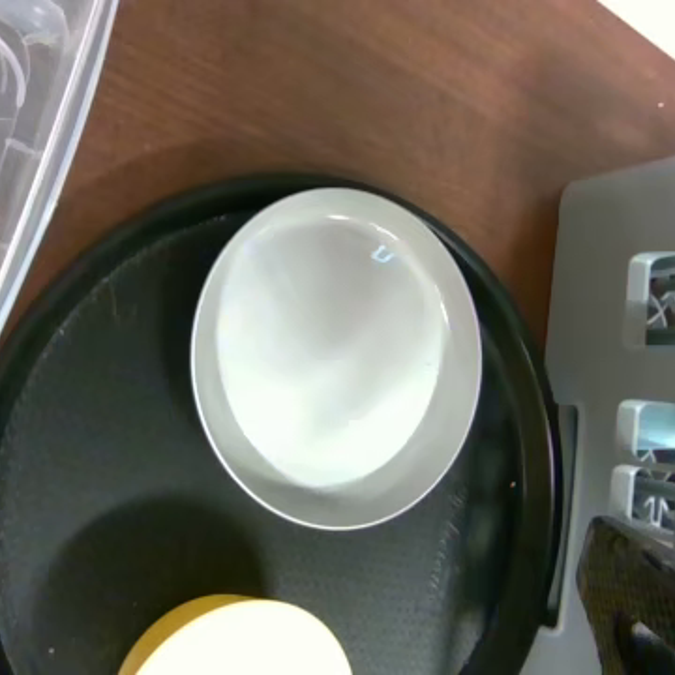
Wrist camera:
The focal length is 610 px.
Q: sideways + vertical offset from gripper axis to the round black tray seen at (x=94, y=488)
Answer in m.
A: 0.094 m to the left / 0.120 m down
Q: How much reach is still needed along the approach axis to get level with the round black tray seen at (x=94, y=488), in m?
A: 0.159 m
